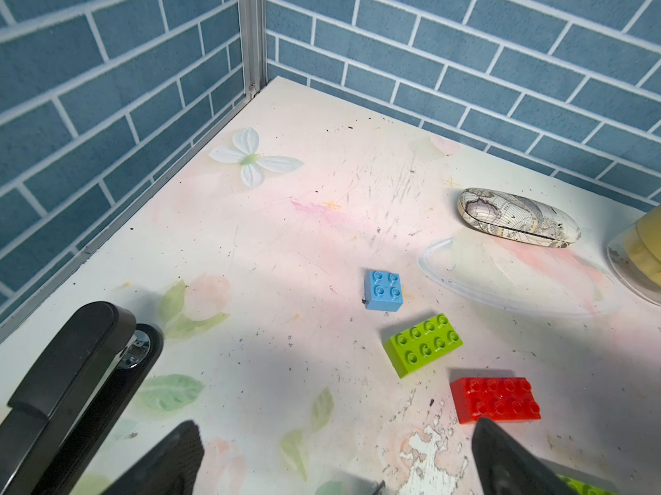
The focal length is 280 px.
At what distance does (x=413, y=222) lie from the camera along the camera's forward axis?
0.355m

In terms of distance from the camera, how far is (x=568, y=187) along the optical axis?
0.469 meters

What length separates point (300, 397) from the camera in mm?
218

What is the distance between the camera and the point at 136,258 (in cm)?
26.9

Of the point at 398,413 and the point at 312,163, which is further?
the point at 312,163

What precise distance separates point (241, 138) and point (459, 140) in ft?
1.244

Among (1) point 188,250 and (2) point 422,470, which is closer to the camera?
(2) point 422,470

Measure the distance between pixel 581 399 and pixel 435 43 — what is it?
466 mm

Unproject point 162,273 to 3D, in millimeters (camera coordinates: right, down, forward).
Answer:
(-158, 23, 263)

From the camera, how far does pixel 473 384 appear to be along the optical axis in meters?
0.225

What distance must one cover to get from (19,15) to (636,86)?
67.0 cm

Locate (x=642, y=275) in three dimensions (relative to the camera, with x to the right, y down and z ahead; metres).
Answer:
(0.384, 0.032, 0.332)

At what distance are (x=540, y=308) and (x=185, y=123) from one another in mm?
517

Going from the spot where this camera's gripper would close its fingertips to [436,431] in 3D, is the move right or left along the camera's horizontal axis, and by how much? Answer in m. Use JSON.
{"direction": "right", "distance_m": 0.085}

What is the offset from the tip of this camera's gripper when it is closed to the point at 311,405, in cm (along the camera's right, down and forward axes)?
(-1.7, 6.2, 12.3)

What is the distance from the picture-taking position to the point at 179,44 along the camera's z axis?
36.6 cm

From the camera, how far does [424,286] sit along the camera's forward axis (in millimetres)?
301

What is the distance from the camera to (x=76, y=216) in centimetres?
30.0

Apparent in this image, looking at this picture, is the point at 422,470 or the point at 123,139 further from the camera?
the point at 123,139

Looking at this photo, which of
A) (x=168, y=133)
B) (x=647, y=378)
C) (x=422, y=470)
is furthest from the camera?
(x=168, y=133)

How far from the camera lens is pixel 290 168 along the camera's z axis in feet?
1.252

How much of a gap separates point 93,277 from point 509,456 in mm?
320

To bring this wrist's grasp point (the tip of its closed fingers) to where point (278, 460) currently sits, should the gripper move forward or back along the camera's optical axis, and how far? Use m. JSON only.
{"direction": "forward", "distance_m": 0.099}

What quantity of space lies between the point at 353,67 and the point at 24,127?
0.427 m

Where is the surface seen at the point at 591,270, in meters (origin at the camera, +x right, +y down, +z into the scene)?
(0.344, 0.029, 0.358)

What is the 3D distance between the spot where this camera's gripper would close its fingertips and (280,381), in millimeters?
145

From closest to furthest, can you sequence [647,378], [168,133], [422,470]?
1. [422,470]
2. [647,378]
3. [168,133]
